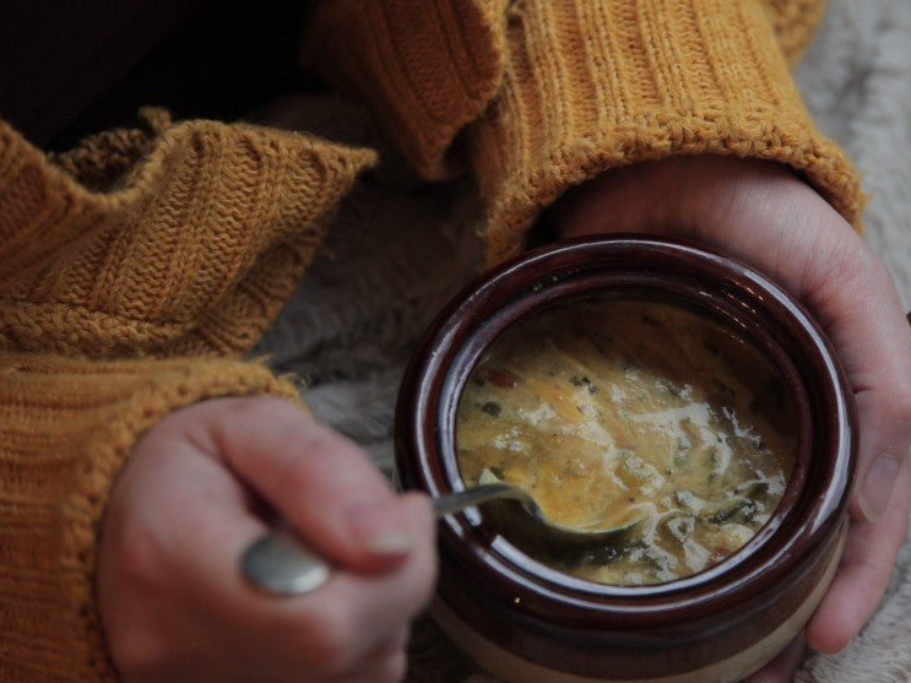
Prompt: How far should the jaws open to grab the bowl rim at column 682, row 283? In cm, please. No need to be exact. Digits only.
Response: 12

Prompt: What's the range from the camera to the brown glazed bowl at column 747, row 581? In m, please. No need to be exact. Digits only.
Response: 0.47

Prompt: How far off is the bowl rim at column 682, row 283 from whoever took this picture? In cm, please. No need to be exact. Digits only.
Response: 52

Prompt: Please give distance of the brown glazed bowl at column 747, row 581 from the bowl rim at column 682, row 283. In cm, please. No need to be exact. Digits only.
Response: 9

